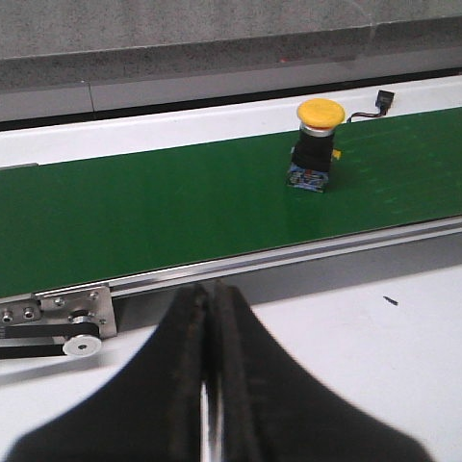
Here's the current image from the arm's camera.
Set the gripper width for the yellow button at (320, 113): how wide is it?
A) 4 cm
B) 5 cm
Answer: A)
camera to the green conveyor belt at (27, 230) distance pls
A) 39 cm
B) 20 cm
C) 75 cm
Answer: A)
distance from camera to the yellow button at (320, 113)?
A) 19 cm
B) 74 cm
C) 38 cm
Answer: C)
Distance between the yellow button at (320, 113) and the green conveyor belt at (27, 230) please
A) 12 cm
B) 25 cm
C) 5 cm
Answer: B)
